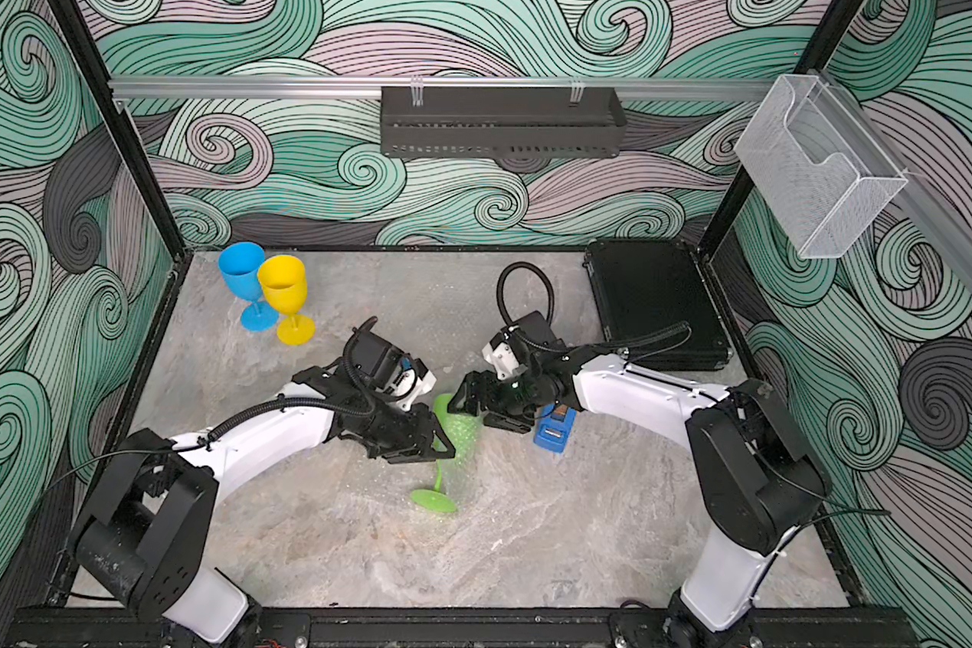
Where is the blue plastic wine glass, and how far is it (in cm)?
(243, 262), 101.7 cm
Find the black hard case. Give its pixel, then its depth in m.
(676, 322), 0.634 m
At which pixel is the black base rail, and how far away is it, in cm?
(463, 631), 76.4 cm
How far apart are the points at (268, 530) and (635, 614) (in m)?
0.542
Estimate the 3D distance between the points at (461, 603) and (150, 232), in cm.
93.0
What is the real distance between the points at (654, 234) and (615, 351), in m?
0.393
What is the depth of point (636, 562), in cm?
82.1
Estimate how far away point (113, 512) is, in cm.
45.2
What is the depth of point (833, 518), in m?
0.906
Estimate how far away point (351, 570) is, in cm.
81.5
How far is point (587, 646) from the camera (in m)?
0.756
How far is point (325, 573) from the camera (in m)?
0.810
